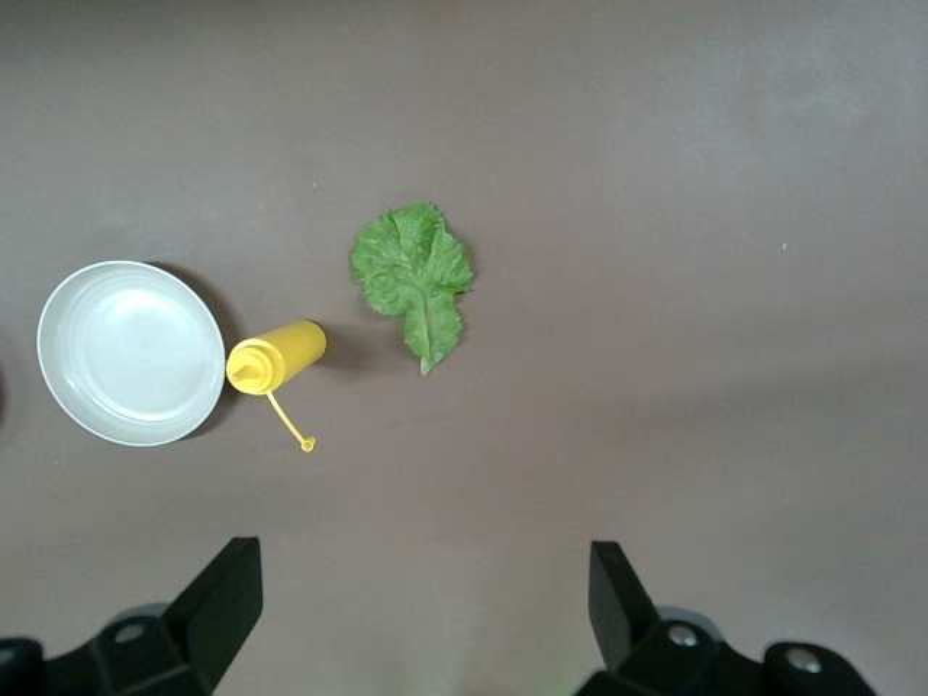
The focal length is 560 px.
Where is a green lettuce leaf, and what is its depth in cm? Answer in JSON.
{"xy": [411, 267], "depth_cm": 57.5}
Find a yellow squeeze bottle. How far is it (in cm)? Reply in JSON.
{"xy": [268, 358], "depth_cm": 46.6}
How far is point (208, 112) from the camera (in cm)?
56.5
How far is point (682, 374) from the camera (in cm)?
58.9
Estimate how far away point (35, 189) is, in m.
0.591
